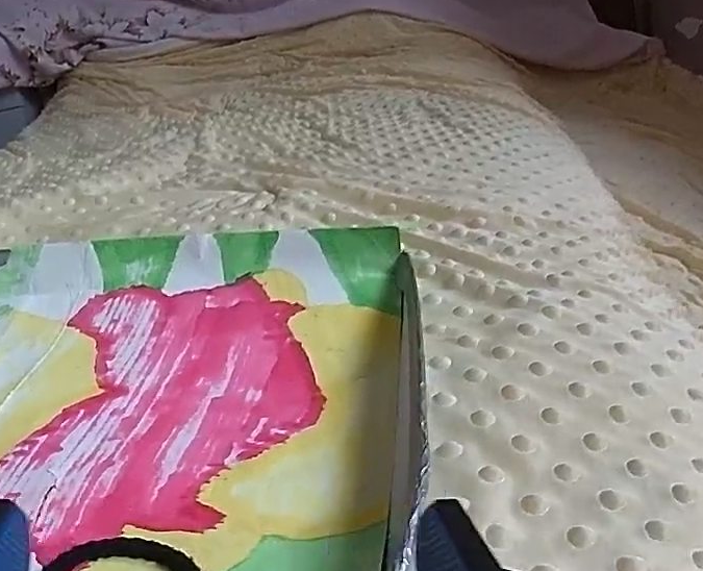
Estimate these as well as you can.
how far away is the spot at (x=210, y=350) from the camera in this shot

Its depth is about 31.0 cm.

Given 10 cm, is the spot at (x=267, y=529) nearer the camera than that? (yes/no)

No

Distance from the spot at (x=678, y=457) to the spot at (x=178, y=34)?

I'd say 120.5 cm.

